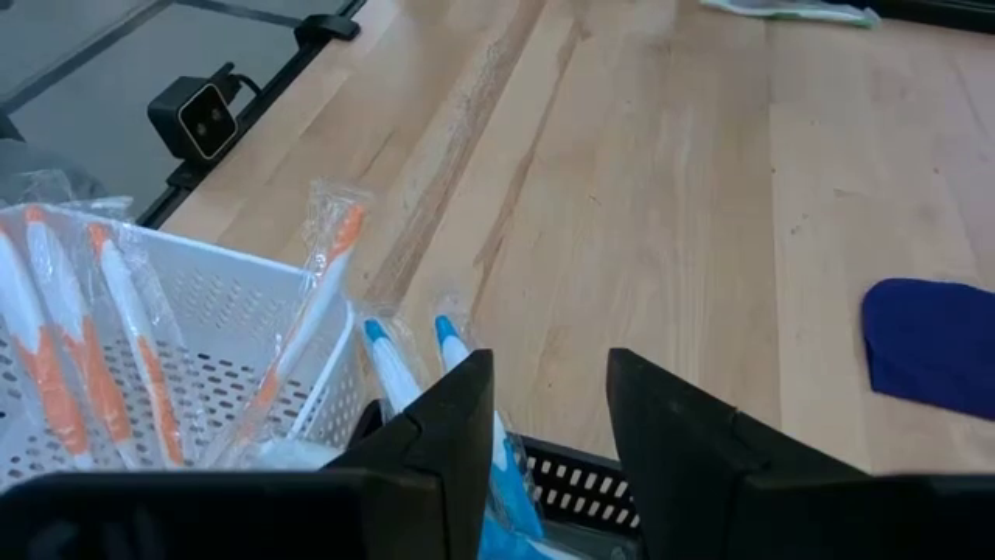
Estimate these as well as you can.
Prompt: Coming at the toothbrush at (50, 262) from the side opposite the gripper: is that from the right or left in the image?
Response: left

Prompt: Someone directly in front of the camera, looking back at it, wants to face the white basket at (229, 288). Should they turn right or left?
Response: right

